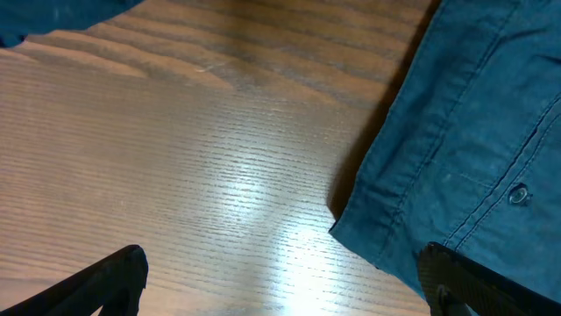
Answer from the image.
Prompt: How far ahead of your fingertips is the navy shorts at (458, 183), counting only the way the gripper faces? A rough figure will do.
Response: 10 centimetres.

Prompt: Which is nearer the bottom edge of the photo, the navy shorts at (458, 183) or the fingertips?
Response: The fingertips.

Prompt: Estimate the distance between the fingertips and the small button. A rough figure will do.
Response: 20 centimetres.

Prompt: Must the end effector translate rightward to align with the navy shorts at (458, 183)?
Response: Yes.

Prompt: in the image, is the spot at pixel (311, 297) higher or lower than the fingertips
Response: Lower.

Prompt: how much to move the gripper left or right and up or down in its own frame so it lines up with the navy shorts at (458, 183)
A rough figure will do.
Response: 12 centimetres to the right and 3 centimetres down.

